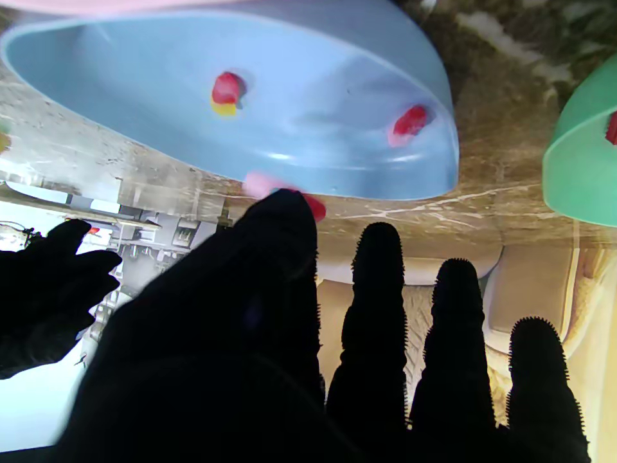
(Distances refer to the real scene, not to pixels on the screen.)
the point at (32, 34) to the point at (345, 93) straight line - 8.9 centimeters.
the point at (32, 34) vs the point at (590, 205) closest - The point at (32, 34).
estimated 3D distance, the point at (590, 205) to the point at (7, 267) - 30.8 centimeters.
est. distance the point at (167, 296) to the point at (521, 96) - 11.9 centimeters.
